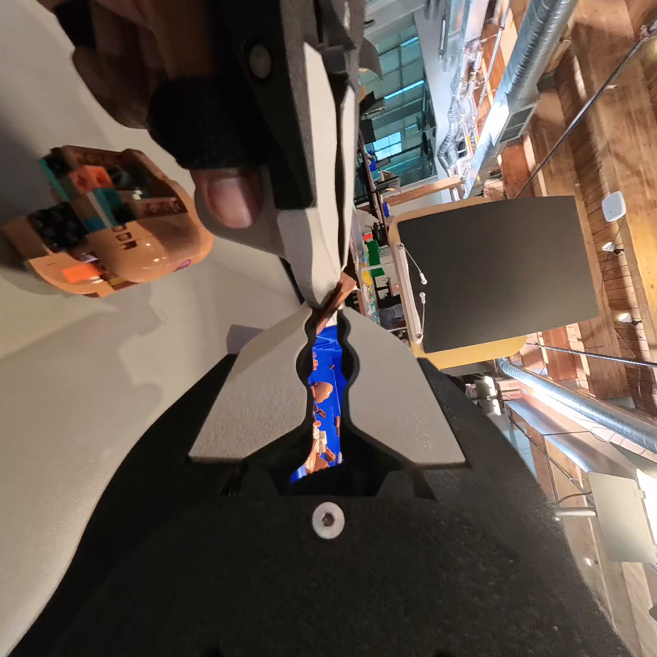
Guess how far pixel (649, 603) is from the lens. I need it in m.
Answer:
Maybe 3.696 metres.
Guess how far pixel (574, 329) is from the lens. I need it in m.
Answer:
Maybe 4.222 metres.
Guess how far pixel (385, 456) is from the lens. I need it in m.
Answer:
Maybe 0.066 metres.
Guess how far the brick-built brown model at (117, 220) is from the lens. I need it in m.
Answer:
Maybe 0.112 metres.
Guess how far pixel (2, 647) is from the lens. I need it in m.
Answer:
Maybe 0.097 metres.
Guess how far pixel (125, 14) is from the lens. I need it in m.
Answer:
Maybe 0.078 metres.
